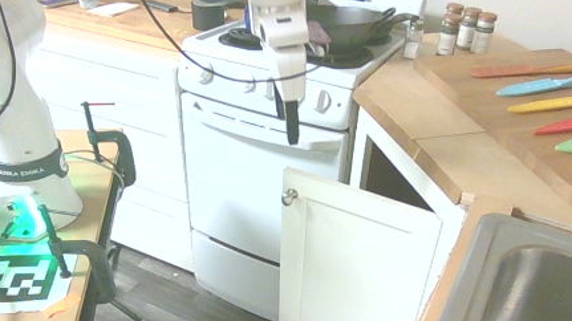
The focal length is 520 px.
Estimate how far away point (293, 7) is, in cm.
77.1
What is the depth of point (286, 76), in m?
0.770
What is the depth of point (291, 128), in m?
0.875
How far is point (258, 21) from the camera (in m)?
0.777
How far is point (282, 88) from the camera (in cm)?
77.9
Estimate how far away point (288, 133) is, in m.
0.882
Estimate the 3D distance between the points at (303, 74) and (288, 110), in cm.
8.6
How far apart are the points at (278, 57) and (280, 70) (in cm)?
1.9
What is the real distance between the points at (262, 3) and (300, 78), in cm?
12.2
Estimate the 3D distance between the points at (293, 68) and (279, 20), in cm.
7.3
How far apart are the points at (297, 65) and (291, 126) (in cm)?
12.7
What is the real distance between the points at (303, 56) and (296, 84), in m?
0.041
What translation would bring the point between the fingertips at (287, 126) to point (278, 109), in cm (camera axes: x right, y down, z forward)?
-1.7, -3.5, 2.0
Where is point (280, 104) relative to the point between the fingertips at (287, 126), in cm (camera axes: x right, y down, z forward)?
-1.2, -4.4, 1.5
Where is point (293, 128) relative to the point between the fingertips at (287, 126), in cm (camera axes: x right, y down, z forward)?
1.2, 1.3, -5.4
